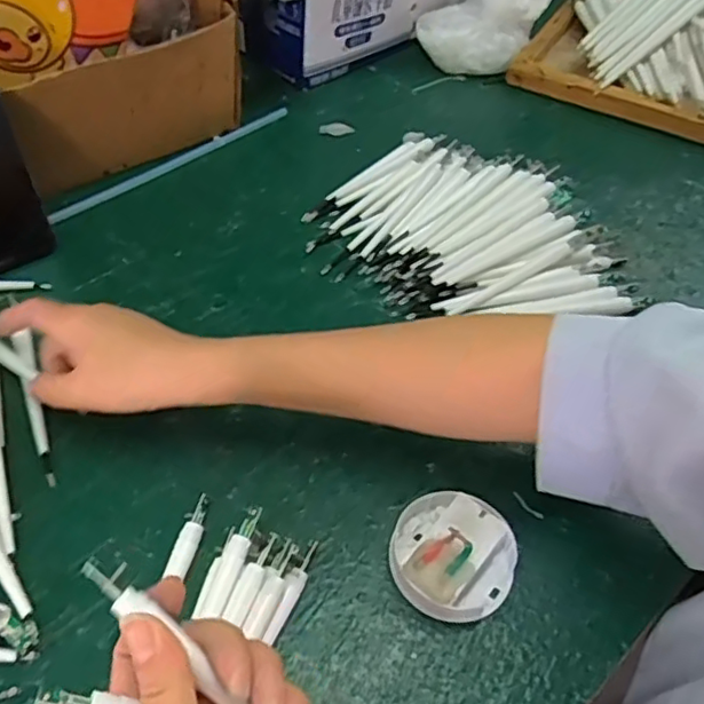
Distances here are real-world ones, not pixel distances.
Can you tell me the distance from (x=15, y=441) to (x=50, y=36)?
299mm

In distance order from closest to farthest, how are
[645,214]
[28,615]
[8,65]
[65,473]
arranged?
[28,615] < [65,473] < [8,65] < [645,214]

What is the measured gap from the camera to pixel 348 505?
401mm

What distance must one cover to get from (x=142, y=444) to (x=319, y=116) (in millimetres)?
389

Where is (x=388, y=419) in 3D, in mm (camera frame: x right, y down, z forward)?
(20, 38, 385)

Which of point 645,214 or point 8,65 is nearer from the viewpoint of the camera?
point 8,65

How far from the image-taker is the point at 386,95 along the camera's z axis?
27.32 inches

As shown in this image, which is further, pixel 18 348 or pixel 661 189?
pixel 661 189

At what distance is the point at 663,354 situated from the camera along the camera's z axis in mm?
310

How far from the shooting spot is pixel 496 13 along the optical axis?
692 millimetres

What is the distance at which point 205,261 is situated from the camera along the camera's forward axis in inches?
20.62

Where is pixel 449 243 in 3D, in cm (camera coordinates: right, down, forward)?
(7.4, -8.3, 52.3)

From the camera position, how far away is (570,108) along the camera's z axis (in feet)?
2.316

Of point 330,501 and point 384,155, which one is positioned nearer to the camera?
point 330,501

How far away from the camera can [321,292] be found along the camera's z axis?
516 mm

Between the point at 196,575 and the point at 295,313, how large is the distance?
204 millimetres

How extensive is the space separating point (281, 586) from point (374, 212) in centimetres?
32.1

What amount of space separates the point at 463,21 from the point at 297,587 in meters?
0.582

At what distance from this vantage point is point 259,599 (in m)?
0.342

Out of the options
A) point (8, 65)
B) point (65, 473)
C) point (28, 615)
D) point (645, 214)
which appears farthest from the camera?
point (645, 214)

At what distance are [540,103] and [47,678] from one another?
65.8cm

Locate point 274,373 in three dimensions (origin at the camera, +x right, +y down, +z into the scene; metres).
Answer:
(-0.042, 0.011, 0.367)

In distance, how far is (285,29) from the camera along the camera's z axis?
0.655 metres
